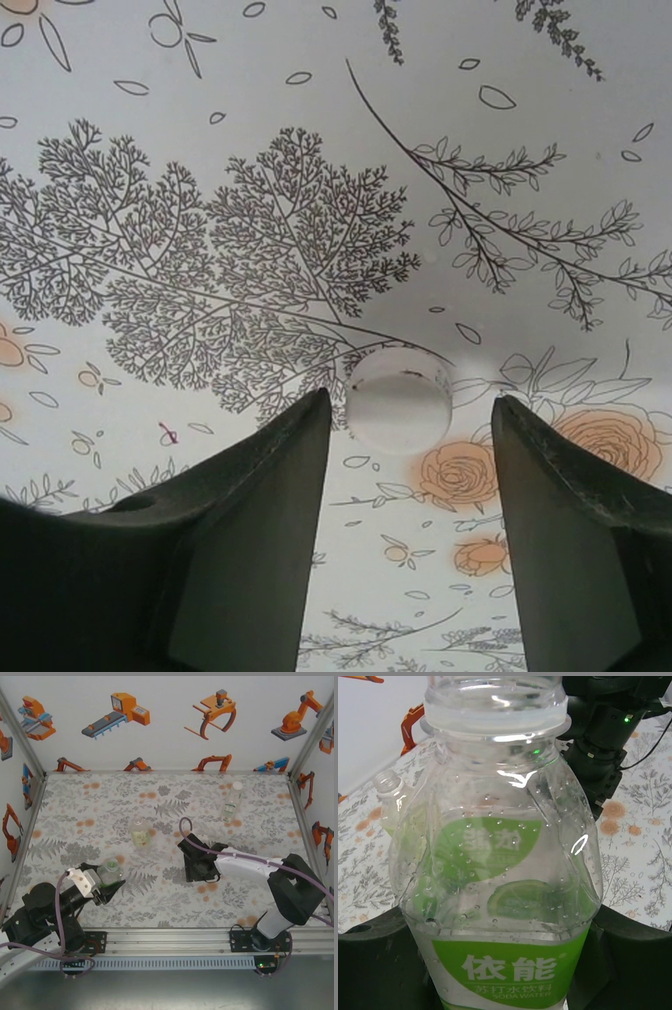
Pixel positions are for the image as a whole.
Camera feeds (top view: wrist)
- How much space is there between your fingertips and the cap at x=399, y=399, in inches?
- 0.5 in
